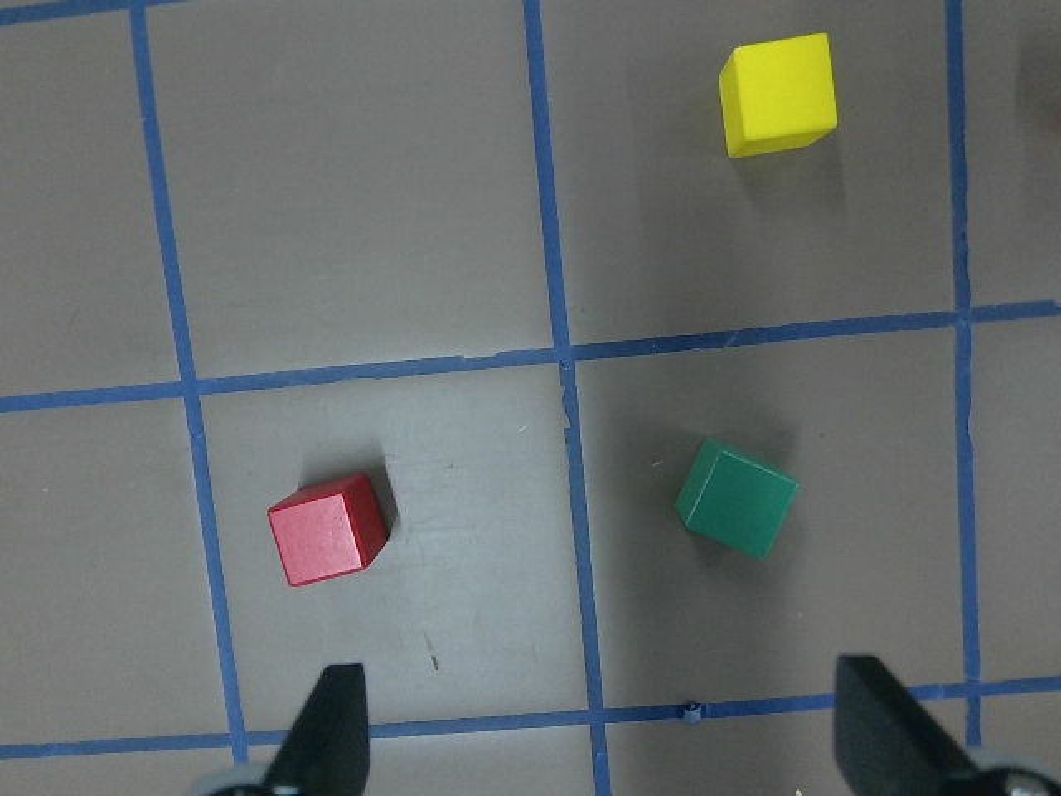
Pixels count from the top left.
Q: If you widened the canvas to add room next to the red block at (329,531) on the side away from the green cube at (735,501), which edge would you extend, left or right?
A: left
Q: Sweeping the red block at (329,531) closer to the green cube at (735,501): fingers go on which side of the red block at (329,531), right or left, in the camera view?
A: left
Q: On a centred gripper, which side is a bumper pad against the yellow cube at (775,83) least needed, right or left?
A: left
